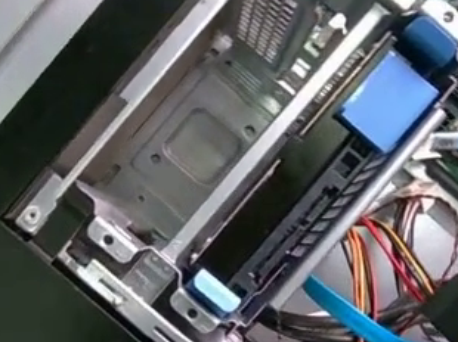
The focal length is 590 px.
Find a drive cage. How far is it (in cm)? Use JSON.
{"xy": [194, 149], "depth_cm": 34.4}
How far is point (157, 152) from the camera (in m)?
0.343
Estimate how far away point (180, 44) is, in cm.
17.8
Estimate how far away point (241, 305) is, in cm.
19.3
